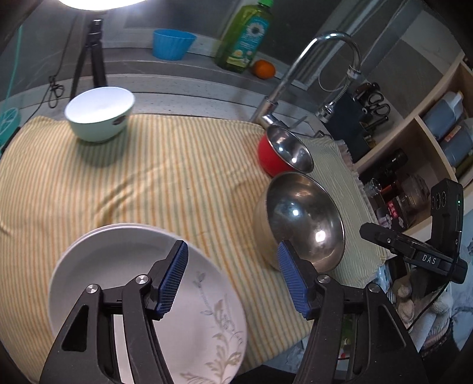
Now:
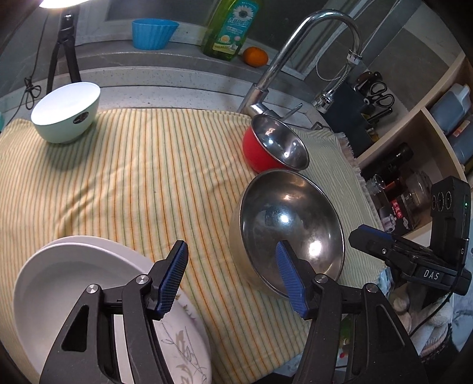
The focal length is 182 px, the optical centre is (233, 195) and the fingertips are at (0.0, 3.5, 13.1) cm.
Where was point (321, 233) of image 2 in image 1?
[325, 225]
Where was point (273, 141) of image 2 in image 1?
[283, 148]
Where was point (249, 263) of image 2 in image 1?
[270, 247]
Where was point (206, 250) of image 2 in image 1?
[232, 238]
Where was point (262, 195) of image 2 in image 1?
[278, 192]
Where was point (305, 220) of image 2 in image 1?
[312, 214]
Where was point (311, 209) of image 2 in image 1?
[317, 204]
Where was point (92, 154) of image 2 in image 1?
[127, 154]
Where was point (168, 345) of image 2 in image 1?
[207, 316]
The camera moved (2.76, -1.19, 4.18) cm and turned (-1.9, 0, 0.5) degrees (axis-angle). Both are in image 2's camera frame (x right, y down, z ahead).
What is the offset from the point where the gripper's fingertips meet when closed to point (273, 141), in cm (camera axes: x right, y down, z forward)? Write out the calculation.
Match in image 1: (283, 148)
Lens distortion: small
Corrected for the turn = (283, 148) rotated by (1.9, 0, -0.5) degrees = (283, 141)
Disparity in x = 283 - 273 = 10 px
Pixels from centre = 283 - 233 = 50 px
Depth = (focal length × move right - pixels from centre × move ahead) / disparity = (182 × 2.76 - 50 × 4.18) / 10 = (502.32 - 209) / 10 = 293.32 / 10 = 29.3 cm
Right of the camera ≈ 6.8 cm
Down from the camera ≈ -9.2 cm
From the fingertips = (right, down, depth) - fingertips = (6.8, -9.2, 29.3) - (0.0, 3.5, 13.1) = (6.8, -12.7, 16.2) cm
Between the fingers? no
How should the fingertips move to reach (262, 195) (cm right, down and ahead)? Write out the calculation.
Match in image 1: (278, 192)
Lens distortion: small
Corrected for the turn = (278, 192) rotated by (1.9, 0, -0.5) degrees = (278, 186)
Disparity in x = 278 - 262 = 16 px
Pixels from centre = 278 - 233 = 45 px
Depth = (focal length × move right - pixels from centre × move ahead) / disparity = (182 × 2.76 - 45 × 4.18) / 16 = (502.32 - 188.1) / 16 = 314.22 / 16 = 19.6 cm
Right of the camera = (x - centre x) × depth / focal length = (262 - 233) × 19.6 / 182 = 3.1 cm
Down from the camera = (y - centre y) × depth / focal length = (195 - 195) × 19.6 / 182 = 0.0 cm
From the fingertips = (right, down, depth) - fingertips = (3.1, 0.0, 19.6) - (0.0, 3.5, 13.1) = (3.1, -3.5, 6.5) cm
Between the fingers? no
